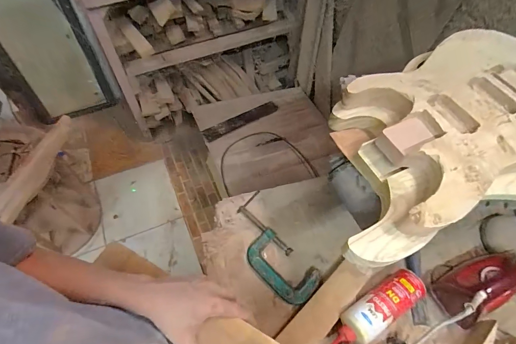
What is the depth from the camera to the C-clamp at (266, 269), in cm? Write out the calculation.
Edge pixels: (238, 207), (309, 299)
True size across the line of sight ~ 27.9 cm
Size in the image = sqrt((309 - 238)**2 + (299 - 207)**2) = 116 px
Focal length ~ 300 px
Distance from the camera = focal length * true size / size in the image = 300 * 27.9 / 116 = 72.2 cm
